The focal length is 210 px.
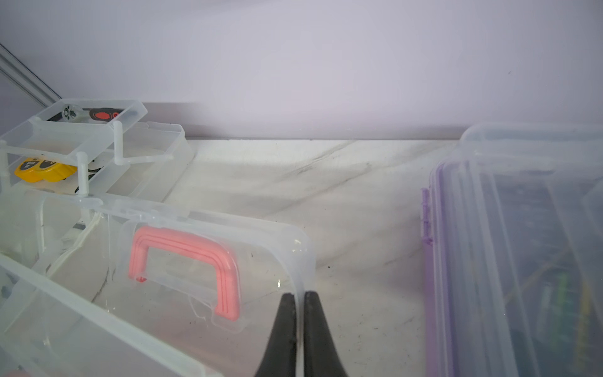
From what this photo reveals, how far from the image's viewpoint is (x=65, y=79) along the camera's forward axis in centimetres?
43.4

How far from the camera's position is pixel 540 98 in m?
0.276

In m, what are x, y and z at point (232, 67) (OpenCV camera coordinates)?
(-0.103, -0.172, 0.330)

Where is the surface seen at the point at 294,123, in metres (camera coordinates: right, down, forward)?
(-0.008, -0.105, 0.380)

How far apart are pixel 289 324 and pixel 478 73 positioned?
1.163ft

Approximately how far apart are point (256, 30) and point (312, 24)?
0.077 meters

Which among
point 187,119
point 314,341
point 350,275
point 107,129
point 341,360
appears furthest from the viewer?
point 187,119

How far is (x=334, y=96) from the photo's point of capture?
32.8 cm

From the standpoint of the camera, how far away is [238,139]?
1.400 feet

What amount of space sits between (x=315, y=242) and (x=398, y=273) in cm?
10.0

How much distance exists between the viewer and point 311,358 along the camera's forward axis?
2.42 inches

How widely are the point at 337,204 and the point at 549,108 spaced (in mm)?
306

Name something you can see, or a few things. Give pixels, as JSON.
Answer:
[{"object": "clear lid", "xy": [290, 242]}, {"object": "pink handle", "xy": [185, 251]}]

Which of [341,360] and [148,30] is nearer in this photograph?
[341,360]

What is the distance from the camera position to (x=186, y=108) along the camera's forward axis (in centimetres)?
41.2

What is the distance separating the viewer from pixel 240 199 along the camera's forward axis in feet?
1.114

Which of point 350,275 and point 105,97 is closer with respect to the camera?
point 350,275

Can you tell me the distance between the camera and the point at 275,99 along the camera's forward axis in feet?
1.157
